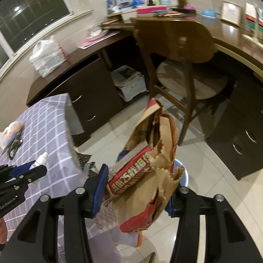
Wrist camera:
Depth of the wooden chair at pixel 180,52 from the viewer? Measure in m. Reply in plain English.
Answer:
The wooden chair at pixel 180,52 sits 0.348 m from the camera.
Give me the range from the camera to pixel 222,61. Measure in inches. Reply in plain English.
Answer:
The depth of pixel 222,61 is 22.3 in.
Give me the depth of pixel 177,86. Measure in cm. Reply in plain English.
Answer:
Measured from the camera, pixel 177,86 is 62.8 cm away.
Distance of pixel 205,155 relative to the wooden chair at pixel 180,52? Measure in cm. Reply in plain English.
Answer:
As the crow flies, the wooden chair at pixel 180,52 to pixel 205,155 is 72.2 cm.
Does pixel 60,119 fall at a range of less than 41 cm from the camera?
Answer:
Yep
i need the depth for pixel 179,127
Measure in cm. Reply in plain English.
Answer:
The distance from the camera to pixel 179,127 is 95.2 cm.
